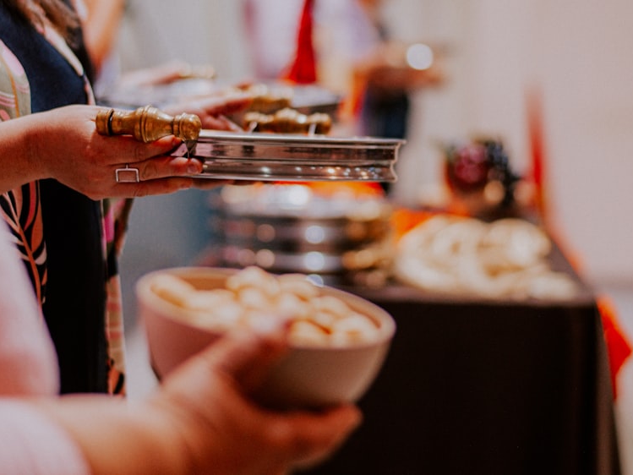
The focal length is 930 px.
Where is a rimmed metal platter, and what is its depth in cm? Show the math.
Position in the image: (293, 157)
Opposite edges: (173, 154), (396, 161)
Span in the image = sqrt((396 - 173)^2 + (161 - 154)^2) = 223 px
True span ≈ 17.3 cm
Depth = focal length * true span / span in the image = 930 * 17.3 / 223 = 72.1 cm
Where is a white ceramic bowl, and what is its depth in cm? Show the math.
Position in the image: (291, 371)
Opposite edges: (141, 315), (377, 371)
Span in the image = sqrt((377 - 141)^2 + (371 - 315)^2) = 243 px
True span ≈ 16.1 cm
Depth = focal length * true span / span in the image = 930 * 16.1 / 243 = 61.6 cm
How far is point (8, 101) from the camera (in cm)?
83.6
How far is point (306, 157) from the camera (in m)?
0.719
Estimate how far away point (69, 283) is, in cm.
93.6
